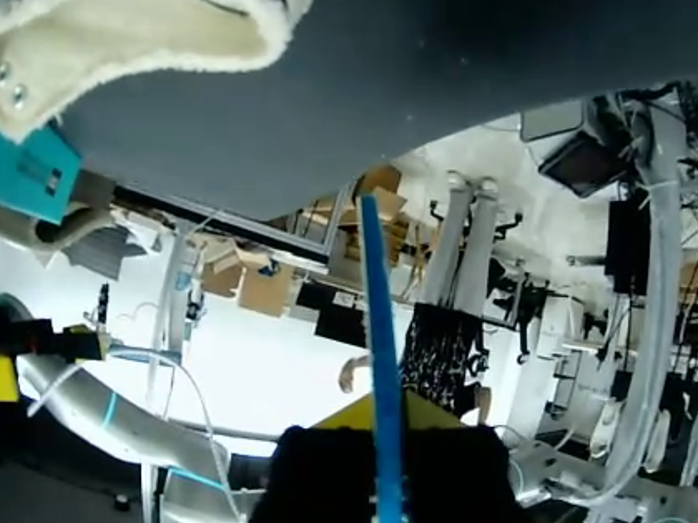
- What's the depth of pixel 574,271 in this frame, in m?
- 2.910 m.
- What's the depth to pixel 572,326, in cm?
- 383.4 cm.
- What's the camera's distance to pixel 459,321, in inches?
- 67.8 in.
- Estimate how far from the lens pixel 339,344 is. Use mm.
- 3733 mm.
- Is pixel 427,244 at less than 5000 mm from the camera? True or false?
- True.
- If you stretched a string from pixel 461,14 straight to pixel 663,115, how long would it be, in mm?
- 989 mm.
